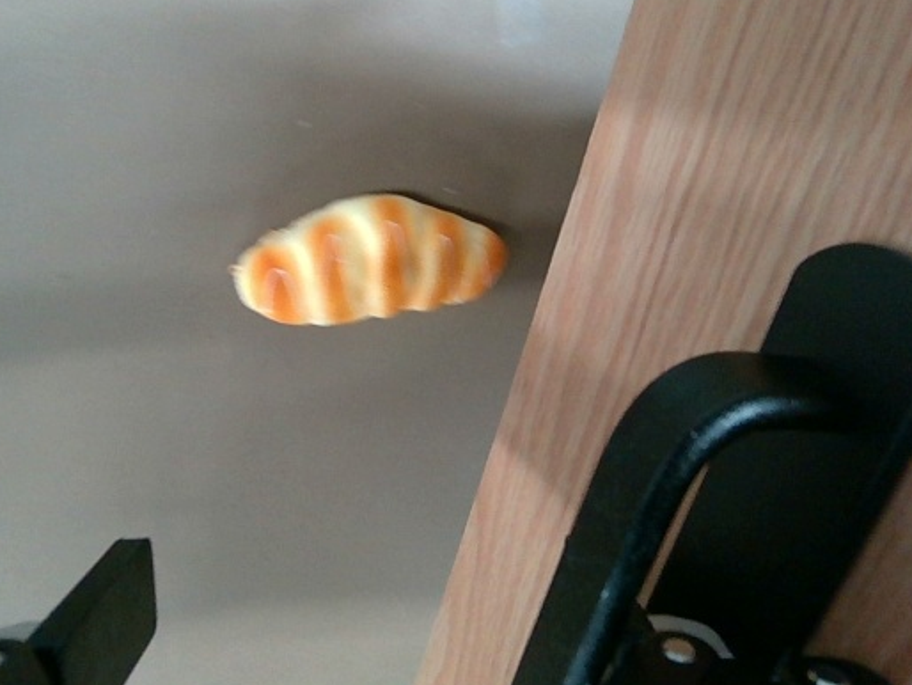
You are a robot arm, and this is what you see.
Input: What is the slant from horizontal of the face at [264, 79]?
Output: 0°
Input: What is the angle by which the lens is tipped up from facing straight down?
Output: 32°
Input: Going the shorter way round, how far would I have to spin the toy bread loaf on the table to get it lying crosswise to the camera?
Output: 0°
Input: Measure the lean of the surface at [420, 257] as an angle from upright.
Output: 73°
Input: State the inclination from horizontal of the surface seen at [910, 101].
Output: 84°
